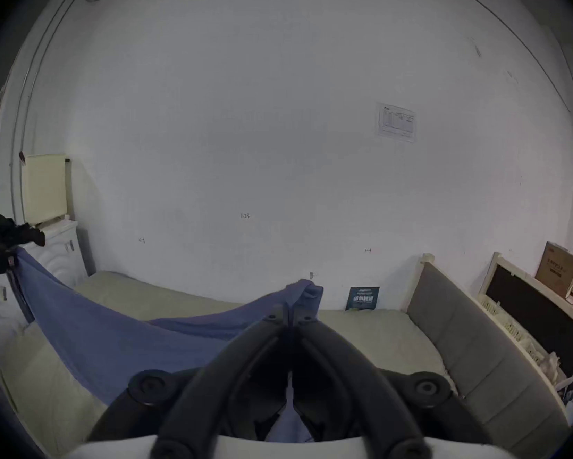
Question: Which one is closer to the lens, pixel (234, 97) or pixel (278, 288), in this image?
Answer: Pixel (234, 97)

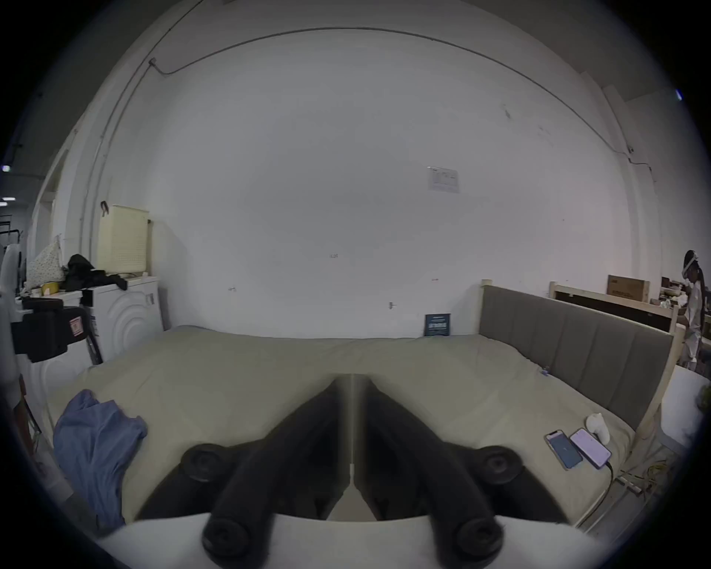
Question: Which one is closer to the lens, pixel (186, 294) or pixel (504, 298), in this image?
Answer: Pixel (504, 298)

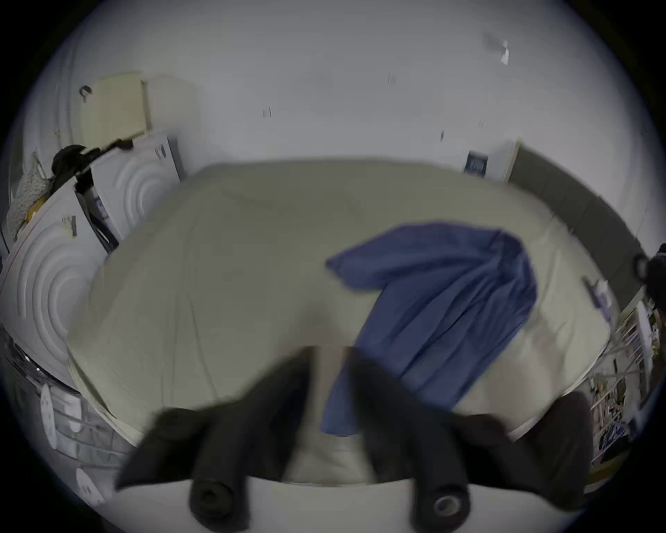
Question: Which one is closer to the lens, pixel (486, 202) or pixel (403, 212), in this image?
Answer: Pixel (403, 212)

